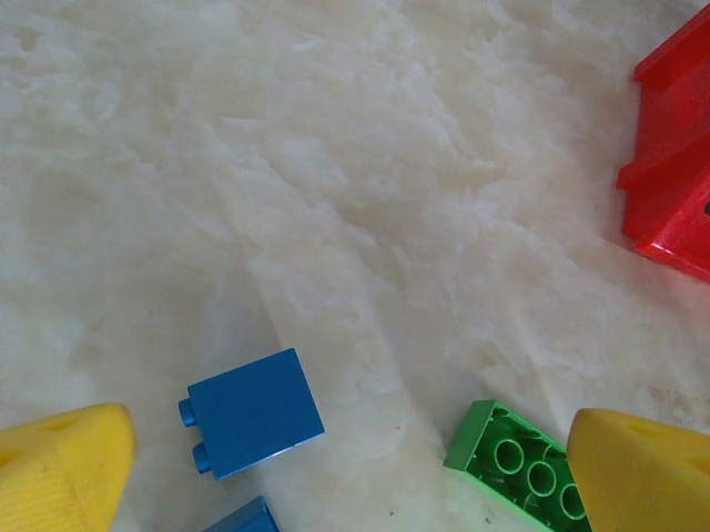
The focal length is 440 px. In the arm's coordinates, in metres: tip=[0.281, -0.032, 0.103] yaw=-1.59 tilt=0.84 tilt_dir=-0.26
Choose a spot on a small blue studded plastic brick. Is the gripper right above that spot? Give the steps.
Small blue studded plastic brick: pixel (255, 410)
Spot straight below the gripper: (304, 428)
Gap right in the picture ~ -0.016 m
Gap up in the picture ~ 0.006 m
Picture right, in the arm's axes = (cos(yaw), sin(yaw)) = (cos(-1.59), sin(-1.59)) = (-0.019, -1.000)
Picture up, in the arm's axes = (-sin(yaw), cos(yaw)) = (1.000, -0.019)
Move = gap right * picture right + gap up * picture up = -0.016 * (-0.019, -1.000) + 0.006 * (1.000, -0.019) = (0.006, 0.016) m
New position = tip + move = (0.281, -0.032) + (0.006, 0.016) = (0.287, -0.016) m
Length of the move = sqrt(0.006**2 + 0.016**2) = 0.017 m
Lined up (within 0.02 m)? 0.017 < 0.02, so yes
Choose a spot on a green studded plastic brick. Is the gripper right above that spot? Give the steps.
Green studded plastic brick: pixel (499, 451)
Spot straight below the gripper: (304, 428)
Gap right in the picture ~ 0.084 m
Gap up in the picture ~ -0.009 m
Picture right, in the arm's axes = (cos(yaw), sin(yaw)) = (cos(-1.59), sin(-1.59)) = (-0.019, -1.000)
Picture up, in the arm's axes = (-sin(yaw), cos(yaw)) = (1.000, -0.019)
Move = gap right * picture right + gap up * picture up = 0.084 * (-0.019, -1.000) + (-0.009) * (1.000, -0.019) = (-0.011, -0.084) m
New position = tip + move = (0.281, -0.032) + (-0.011, -0.084) = (0.270, -0.116) m
Length of the move = sqrt((-0.011)**2 + (-0.084)**2) = 0.085 m
Lined up (within 0.02 m)? 0.085 >= 0.02, so no
